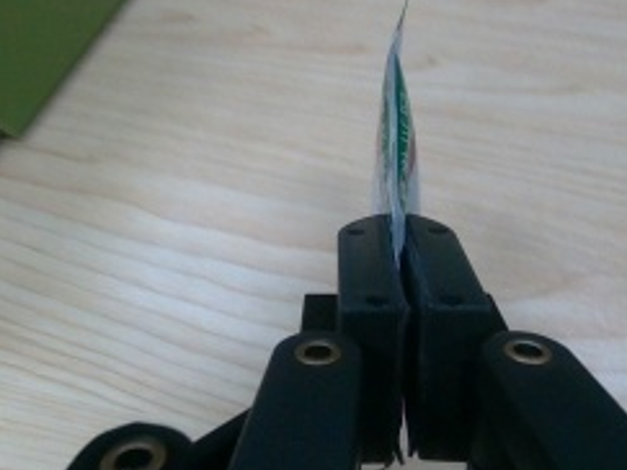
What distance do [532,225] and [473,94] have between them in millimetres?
70

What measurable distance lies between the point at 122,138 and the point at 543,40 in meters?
0.196

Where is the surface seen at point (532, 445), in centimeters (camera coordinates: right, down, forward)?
(2.3, 2.2, 5.8)

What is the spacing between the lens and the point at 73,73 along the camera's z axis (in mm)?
252

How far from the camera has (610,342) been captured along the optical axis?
0.177 meters

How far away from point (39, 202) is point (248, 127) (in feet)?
0.276

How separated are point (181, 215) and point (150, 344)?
51 mm

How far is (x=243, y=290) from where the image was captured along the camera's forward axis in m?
0.191

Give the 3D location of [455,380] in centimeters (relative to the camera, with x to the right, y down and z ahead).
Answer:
(2.0, 2.1, 7.9)

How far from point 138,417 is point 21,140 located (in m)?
0.129

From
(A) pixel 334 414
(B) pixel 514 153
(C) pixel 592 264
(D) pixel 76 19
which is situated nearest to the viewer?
(A) pixel 334 414

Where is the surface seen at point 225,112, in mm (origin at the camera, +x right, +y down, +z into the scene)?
(-37, -51, 237)

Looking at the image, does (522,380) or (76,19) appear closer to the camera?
(522,380)

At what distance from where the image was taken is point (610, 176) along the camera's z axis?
215 mm

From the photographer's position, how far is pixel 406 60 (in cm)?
25.4

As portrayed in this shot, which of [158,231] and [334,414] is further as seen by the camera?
[158,231]

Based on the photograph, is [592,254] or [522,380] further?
[592,254]

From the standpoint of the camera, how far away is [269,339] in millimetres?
181

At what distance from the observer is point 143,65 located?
254mm

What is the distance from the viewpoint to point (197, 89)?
24.5 cm

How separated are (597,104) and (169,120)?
0.599ft

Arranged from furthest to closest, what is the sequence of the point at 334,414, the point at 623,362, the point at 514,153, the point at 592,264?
the point at 514,153 > the point at 592,264 > the point at 623,362 > the point at 334,414

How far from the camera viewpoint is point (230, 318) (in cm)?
18.5
